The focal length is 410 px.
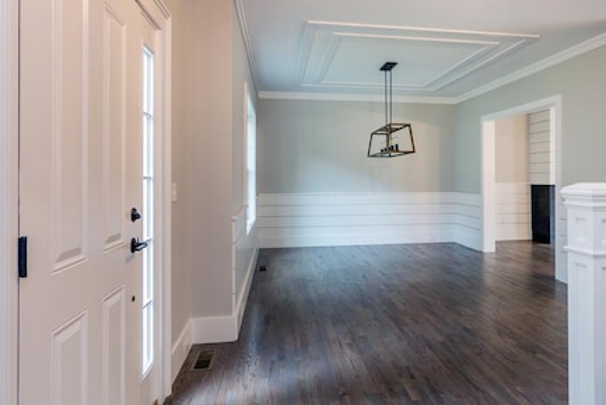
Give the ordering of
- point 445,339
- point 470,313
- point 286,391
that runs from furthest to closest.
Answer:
point 470,313
point 445,339
point 286,391

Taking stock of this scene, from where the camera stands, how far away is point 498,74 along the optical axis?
5.31 meters

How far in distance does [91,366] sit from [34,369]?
35cm

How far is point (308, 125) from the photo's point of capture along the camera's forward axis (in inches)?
280

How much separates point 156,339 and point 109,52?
1.50 meters

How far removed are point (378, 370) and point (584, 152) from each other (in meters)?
3.28

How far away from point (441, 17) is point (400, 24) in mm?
390

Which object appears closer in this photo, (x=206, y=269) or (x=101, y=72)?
(x=101, y=72)

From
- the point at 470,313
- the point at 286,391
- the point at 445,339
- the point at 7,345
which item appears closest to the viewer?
the point at 7,345

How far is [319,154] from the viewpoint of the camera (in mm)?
7179

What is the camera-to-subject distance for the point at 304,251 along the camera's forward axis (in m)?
6.80

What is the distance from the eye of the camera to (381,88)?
21.5ft

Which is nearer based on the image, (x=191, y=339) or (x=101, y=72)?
(x=101, y=72)

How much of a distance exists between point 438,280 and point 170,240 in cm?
336

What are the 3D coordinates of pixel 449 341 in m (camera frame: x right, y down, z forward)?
(1.12, 1.05, 3.08)

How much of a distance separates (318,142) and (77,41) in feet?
19.1

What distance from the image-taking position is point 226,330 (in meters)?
3.26

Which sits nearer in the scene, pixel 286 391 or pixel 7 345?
pixel 7 345

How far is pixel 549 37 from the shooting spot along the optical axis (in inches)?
150

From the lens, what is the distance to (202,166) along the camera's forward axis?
3.12 metres

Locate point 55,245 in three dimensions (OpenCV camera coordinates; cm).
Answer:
(-73, 12, 137)

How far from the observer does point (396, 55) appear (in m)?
4.70

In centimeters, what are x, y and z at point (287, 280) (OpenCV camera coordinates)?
(-15, 91, 502)
